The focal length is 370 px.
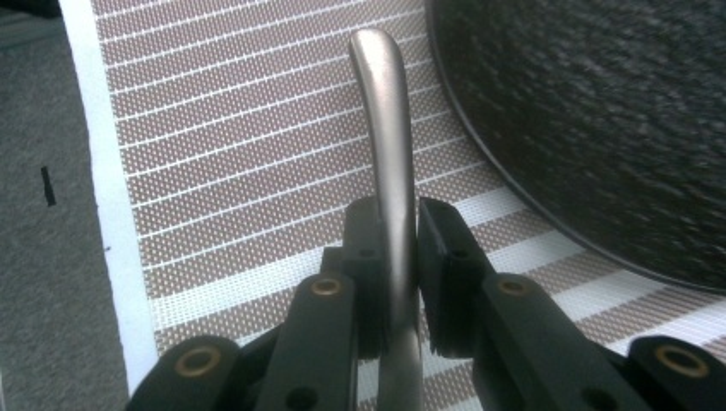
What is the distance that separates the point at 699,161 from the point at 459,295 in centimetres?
13.4

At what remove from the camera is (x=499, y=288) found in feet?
0.226

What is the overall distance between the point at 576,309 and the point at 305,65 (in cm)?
14.6

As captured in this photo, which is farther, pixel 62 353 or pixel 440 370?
pixel 62 353

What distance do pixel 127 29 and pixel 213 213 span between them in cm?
9.5

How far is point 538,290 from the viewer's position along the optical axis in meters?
0.069

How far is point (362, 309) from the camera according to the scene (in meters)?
0.076

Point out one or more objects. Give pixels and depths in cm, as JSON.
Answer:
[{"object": "striped placemat", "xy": [257, 153], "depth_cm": 15.1}, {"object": "dark plate", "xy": [600, 120], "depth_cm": 14.5}]

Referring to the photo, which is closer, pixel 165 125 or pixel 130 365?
pixel 130 365

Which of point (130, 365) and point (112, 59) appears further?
point (112, 59)

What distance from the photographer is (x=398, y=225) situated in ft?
0.301

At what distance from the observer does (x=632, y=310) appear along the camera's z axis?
0.452 ft

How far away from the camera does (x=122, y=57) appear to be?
160 millimetres

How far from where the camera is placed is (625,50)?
155mm

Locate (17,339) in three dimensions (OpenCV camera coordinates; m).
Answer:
(-0.728, 0.283, 0.780)

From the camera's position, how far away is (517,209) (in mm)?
148

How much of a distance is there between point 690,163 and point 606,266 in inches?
2.00

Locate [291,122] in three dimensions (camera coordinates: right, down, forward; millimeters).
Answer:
(-30, -35, 155)
